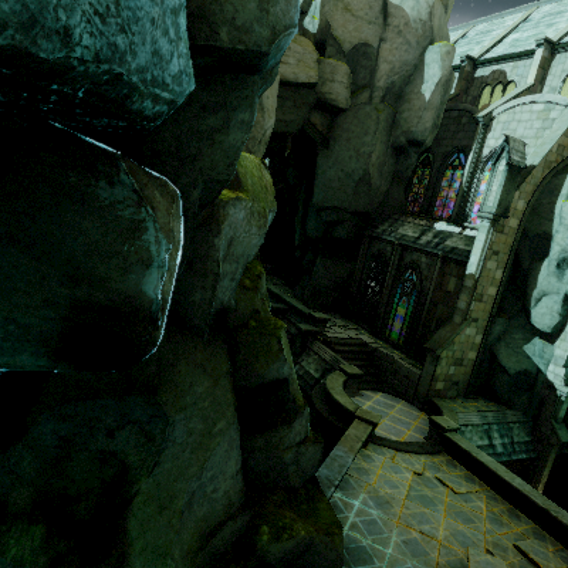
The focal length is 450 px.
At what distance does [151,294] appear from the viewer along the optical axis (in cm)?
636

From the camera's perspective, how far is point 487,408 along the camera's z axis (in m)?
21.9

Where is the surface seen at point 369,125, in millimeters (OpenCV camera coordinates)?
(4973, -9136, 26360)

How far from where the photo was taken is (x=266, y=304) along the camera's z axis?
12.9 metres

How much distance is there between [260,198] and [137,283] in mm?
5391

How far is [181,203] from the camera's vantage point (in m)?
7.58

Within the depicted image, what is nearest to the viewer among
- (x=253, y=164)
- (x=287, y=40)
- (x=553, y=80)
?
(x=287, y=40)

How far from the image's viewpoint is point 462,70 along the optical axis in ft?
106

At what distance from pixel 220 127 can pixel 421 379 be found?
1779cm

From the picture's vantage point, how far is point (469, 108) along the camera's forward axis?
27954 mm

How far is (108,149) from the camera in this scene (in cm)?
606

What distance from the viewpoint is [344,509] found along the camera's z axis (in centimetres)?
1304

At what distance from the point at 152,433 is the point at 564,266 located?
19896 mm

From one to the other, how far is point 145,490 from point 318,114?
23649mm

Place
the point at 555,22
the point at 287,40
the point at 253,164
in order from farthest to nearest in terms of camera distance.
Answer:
the point at 555,22, the point at 253,164, the point at 287,40

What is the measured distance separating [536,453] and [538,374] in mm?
3836

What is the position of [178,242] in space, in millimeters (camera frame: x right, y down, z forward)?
(-1650, -650, 7158)

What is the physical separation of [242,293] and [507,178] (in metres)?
14.4

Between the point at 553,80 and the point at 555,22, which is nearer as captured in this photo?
the point at 553,80

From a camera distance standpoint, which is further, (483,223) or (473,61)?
(473,61)

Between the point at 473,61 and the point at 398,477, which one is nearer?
the point at 398,477

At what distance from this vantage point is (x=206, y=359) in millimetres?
9542

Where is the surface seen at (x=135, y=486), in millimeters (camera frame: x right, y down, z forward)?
(-2731, 3731, 8357)
